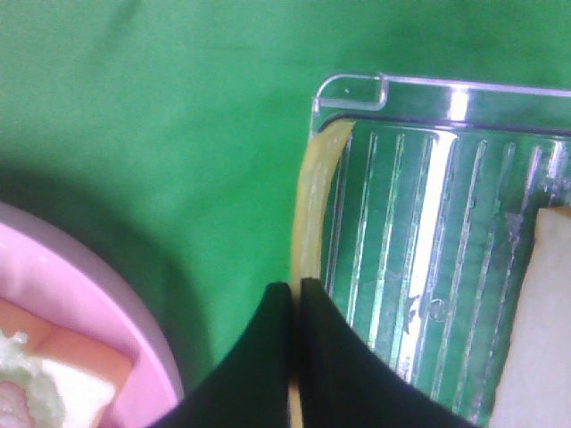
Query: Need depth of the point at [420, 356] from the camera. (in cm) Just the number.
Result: 21.1
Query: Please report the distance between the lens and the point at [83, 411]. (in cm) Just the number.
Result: 19.1
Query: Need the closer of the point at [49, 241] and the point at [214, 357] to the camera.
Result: point at [49, 241]
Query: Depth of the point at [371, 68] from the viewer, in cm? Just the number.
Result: 18.0
